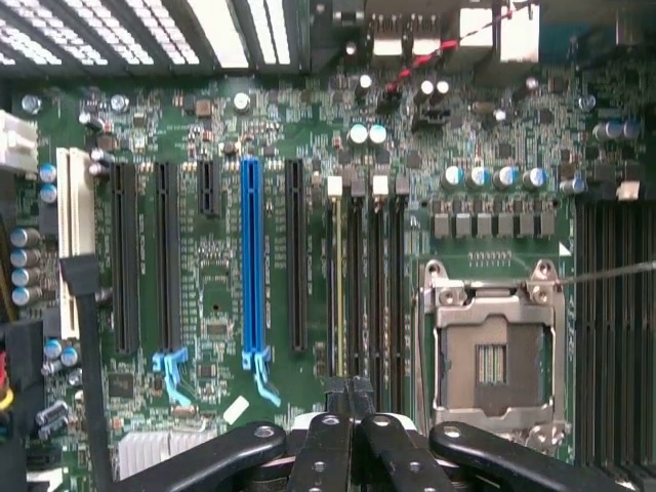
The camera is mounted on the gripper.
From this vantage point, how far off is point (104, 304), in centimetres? It's roughly 19.5 centimetres from the lens.
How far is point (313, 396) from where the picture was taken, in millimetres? About 198 millimetres.
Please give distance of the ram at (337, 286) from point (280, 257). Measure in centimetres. They're about 3.1 centimetres apart.
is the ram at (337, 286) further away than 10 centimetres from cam yes
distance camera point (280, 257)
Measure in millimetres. The camera is 196 millimetres from point (280, 257).
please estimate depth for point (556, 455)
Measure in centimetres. 20.2 centimetres, roughly.
